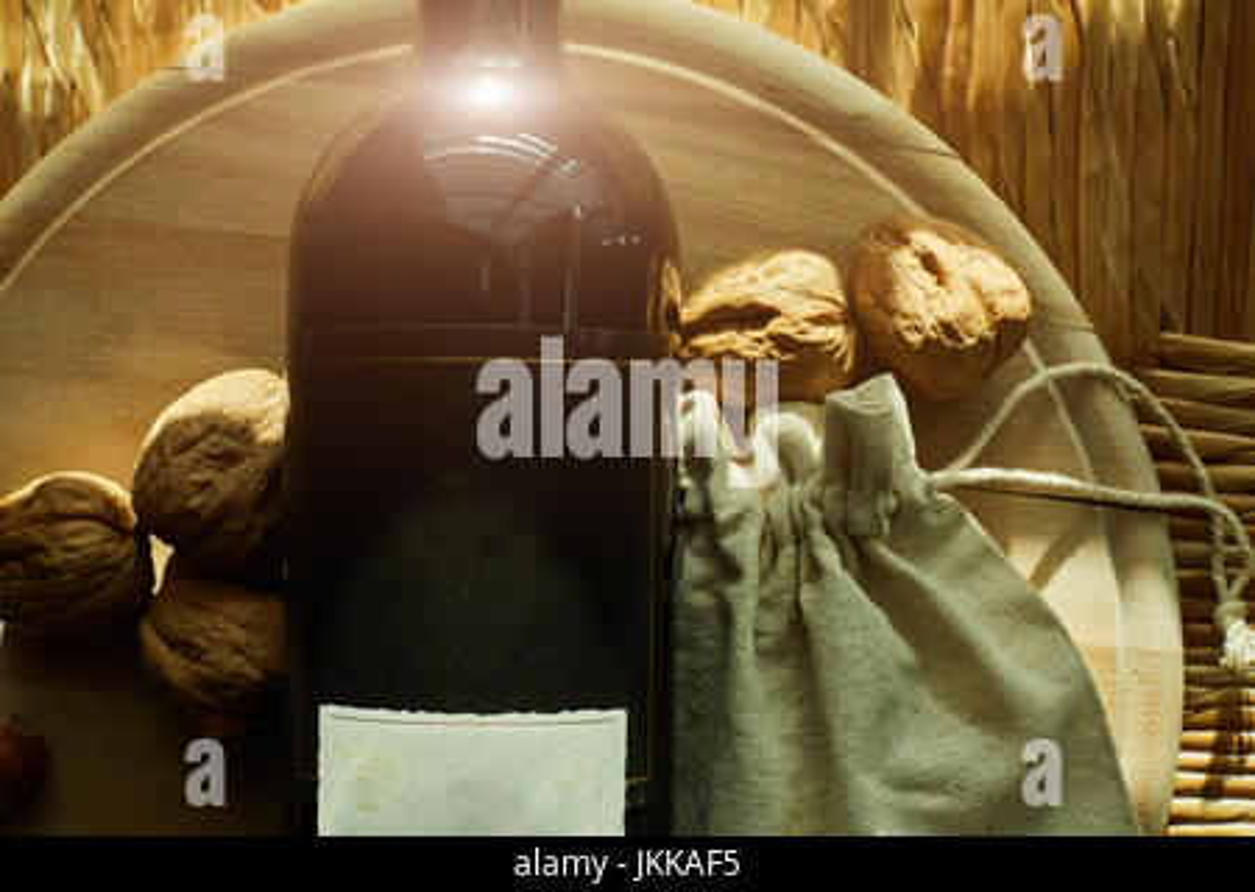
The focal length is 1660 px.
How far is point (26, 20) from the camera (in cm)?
40.6
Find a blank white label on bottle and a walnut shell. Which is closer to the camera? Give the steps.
Blank white label on bottle: pixel (469, 773), depth: about 29.9 cm
Walnut shell: pixel (216, 472), depth: about 34.2 cm
Comparison: 29.9 < 34.2
Closer to the camera: blank white label on bottle
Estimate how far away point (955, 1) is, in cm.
41.0
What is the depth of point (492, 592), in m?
0.301
